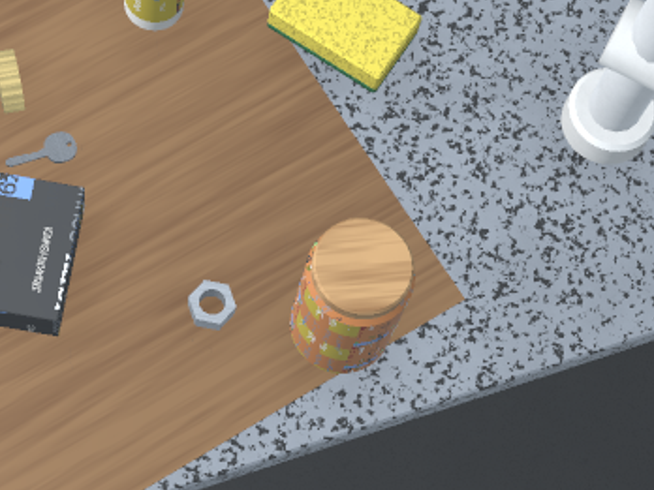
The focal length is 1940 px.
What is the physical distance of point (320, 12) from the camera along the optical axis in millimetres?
1552

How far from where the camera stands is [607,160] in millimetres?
1556

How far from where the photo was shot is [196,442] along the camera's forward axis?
1.452 m

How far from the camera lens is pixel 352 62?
5.057ft

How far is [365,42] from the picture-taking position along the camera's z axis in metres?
1.547

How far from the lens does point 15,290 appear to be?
143.5 cm

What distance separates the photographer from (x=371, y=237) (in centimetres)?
136.7

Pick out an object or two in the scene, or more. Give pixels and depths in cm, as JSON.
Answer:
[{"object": "key", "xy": [49, 151], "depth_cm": 151.5}, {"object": "sponge", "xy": [344, 21], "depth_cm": 155.1}, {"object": "box", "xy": [10, 252], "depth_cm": 144.4}]

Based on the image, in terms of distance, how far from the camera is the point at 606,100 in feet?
4.940
